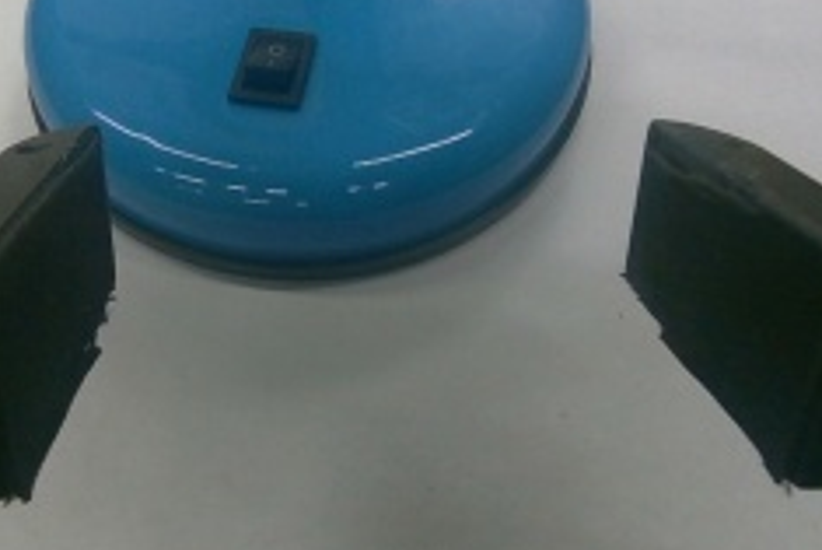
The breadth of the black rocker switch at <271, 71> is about fifteen millimetres.
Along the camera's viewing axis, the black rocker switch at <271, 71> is one hundred sixty-four millimetres out.
